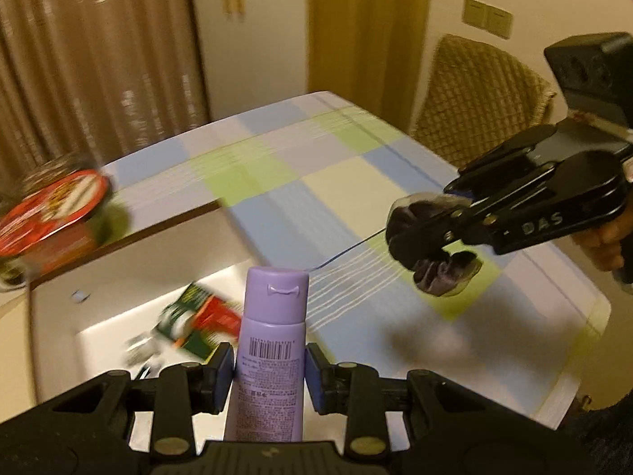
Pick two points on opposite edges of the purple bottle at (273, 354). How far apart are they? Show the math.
Actual size ~ 2.8 cm
Edge pixels: (236, 353), (304, 356)
Size in pixels = sqrt((304 - 236)**2 + (356 - 353)**2) = 68 px
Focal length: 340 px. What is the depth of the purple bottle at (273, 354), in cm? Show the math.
Depth = focal length * actual size / size in pixels = 340 * 2.8 / 68 = 14.0 cm
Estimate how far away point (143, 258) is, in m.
0.36
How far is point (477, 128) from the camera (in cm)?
82.1
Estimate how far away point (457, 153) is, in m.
0.93
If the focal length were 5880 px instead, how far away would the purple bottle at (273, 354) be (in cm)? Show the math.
Depth = focal length * actual size / size in pixels = 5880 * 2.8 / 68 = 242.1 cm
